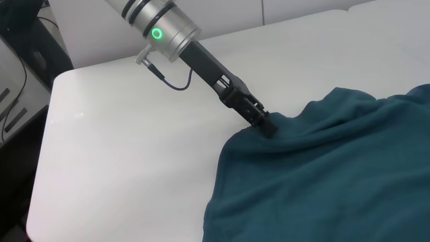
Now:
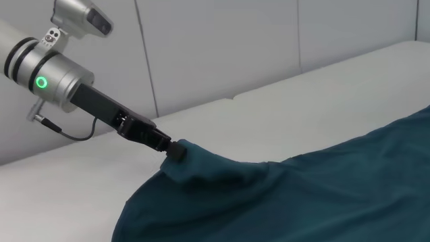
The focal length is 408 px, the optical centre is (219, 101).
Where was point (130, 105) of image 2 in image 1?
[237, 11]
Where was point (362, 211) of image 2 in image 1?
out of view
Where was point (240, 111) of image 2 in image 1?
[355, 27]
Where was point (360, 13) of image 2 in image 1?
out of view
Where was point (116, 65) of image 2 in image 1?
out of view
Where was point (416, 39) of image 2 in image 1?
out of view
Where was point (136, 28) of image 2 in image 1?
out of view
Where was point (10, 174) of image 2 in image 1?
[124, 70]
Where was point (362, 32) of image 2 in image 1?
out of view
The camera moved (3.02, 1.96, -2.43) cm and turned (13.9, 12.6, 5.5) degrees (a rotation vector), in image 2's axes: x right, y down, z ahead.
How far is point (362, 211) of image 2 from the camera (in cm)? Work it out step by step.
In image 1: out of view, so can't triangulate
Depth by eye ≈ 51.7 cm
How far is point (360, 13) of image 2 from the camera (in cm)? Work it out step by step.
In image 1: out of view, so can't triangulate
Depth by eye ≈ 108.3 cm
